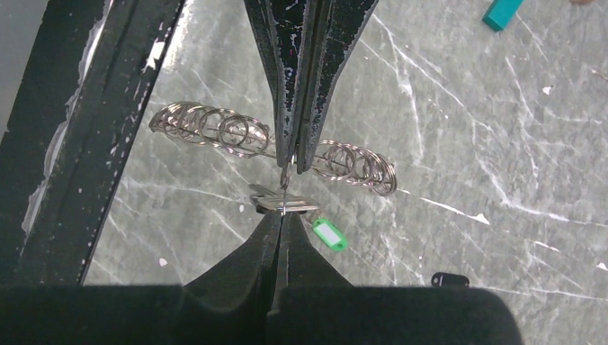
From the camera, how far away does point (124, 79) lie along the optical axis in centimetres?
40.4

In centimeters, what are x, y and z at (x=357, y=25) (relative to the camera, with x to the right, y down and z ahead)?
(1.6, -4.5, 11.9)

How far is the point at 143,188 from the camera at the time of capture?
423 millimetres

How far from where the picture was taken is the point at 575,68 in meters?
0.488

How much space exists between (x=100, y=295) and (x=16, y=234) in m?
0.471

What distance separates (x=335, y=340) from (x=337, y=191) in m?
0.430

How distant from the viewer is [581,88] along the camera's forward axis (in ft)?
1.618

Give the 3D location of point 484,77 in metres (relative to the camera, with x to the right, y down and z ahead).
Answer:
(0.217, -0.115, 0.470)

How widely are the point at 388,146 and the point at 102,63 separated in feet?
1.070

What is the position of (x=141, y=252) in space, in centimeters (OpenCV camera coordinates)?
(-18.1, 8.9, 43.1)

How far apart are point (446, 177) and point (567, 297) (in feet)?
0.815

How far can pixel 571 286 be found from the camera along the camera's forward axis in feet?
1.727

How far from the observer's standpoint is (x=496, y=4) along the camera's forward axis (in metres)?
0.450

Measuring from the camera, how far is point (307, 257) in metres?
0.097

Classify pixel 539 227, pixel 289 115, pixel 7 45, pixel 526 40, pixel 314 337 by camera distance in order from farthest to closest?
1. pixel 539 227
2. pixel 526 40
3. pixel 7 45
4. pixel 289 115
5. pixel 314 337

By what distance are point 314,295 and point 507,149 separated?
0.521 meters

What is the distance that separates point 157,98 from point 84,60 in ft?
0.262

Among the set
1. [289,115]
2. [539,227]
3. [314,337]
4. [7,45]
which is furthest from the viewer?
[539,227]

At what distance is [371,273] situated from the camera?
478 mm

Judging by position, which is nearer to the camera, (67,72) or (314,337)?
(314,337)

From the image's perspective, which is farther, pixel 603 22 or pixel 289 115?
pixel 603 22

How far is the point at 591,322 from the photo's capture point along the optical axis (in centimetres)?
53.9

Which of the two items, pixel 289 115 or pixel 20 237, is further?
pixel 20 237
